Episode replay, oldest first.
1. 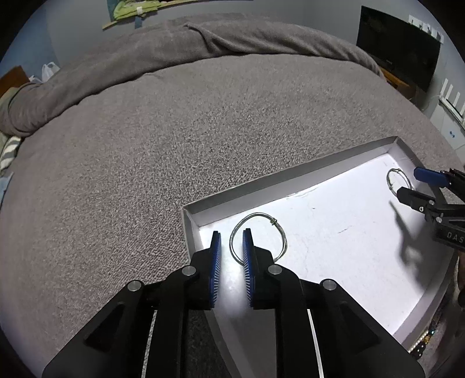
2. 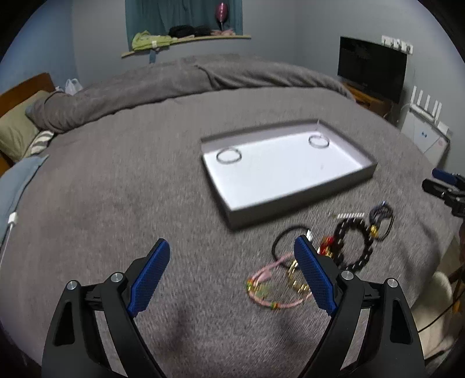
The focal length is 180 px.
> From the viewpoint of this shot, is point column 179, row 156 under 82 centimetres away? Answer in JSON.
{"estimate": true}
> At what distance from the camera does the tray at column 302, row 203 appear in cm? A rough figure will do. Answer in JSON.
{"estimate_cm": 23}
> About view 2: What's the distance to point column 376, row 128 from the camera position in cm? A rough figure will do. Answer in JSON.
{"estimate_cm": 43}
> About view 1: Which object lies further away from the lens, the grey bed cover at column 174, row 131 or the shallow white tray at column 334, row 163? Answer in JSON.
{"estimate": "grey bed cover"}
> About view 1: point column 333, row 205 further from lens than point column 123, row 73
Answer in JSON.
{"estimate": false}
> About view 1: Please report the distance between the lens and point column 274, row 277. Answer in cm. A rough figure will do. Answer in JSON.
{"estimate_cm": 7}
